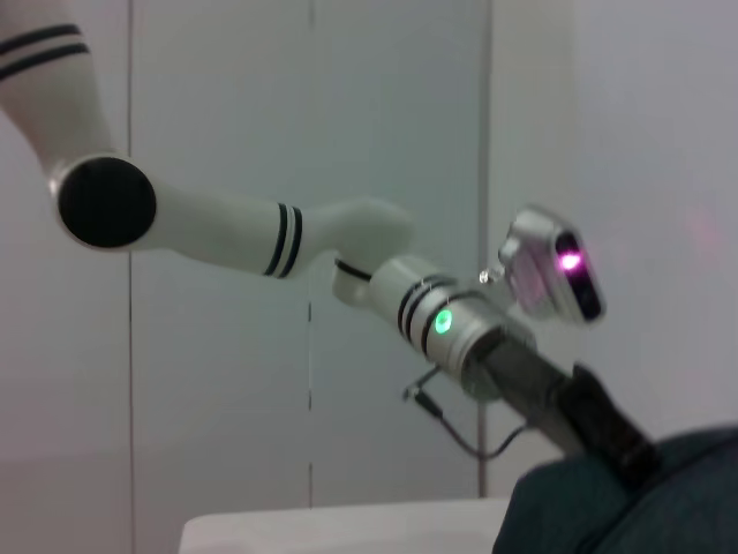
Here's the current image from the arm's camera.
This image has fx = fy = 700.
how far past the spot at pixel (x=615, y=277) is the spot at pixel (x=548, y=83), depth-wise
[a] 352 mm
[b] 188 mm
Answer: b
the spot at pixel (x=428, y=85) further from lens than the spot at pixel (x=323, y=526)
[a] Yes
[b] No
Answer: a
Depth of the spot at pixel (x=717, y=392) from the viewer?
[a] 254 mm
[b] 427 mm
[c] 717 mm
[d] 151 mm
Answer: c
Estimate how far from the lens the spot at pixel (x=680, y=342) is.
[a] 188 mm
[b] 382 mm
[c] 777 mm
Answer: c
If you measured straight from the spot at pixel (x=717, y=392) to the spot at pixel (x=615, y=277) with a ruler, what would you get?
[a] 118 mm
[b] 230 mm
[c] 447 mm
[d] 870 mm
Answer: b
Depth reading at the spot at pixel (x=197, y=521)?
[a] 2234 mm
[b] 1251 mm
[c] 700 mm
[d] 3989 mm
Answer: c
